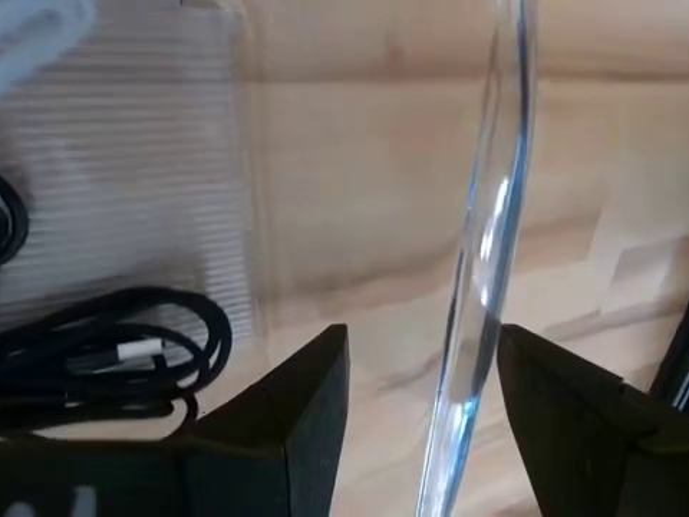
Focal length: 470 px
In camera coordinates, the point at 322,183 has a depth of 7 in.
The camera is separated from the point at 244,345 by 7 in.
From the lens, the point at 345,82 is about 6 in away.
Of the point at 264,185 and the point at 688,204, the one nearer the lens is the point at 264,185.
